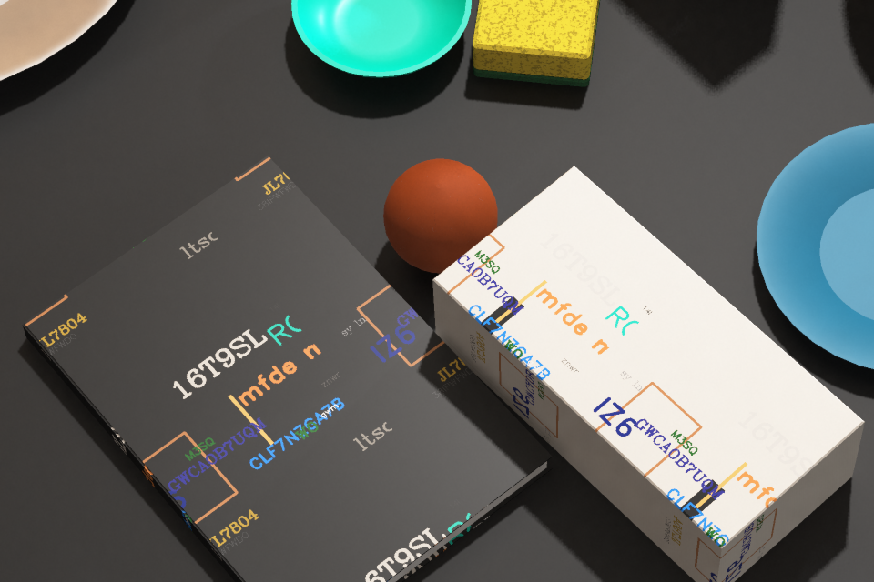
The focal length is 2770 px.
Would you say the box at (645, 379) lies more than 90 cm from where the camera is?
yes
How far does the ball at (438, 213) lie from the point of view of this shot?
about 135 cm
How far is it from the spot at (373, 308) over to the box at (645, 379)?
about 15 cm
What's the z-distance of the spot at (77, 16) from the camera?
about 146 cm
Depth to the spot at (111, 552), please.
about 132 cm
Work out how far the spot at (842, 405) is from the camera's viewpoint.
about 128 cm
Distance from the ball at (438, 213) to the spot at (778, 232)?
about 17 cm
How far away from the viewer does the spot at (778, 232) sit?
about 138 cm
